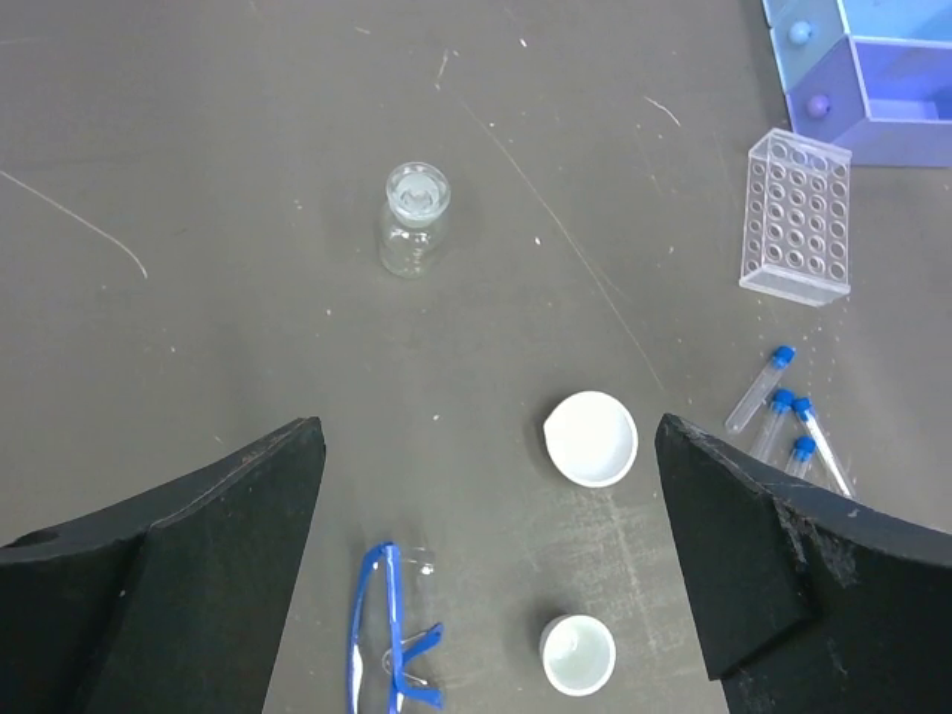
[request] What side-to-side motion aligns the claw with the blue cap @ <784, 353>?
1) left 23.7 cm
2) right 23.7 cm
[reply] 2
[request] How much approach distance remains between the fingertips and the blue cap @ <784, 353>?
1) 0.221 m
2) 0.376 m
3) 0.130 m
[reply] 1
